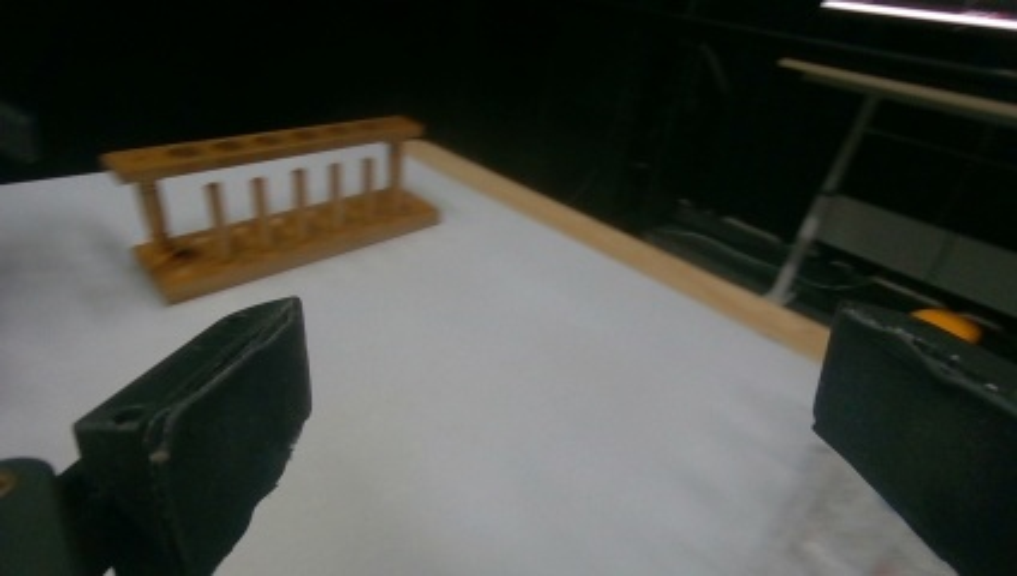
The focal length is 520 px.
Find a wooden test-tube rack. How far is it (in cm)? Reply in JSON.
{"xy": [195, 262], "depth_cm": 37.1}
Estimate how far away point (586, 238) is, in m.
0.56
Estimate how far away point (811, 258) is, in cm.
198.1
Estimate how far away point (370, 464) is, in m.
0.27
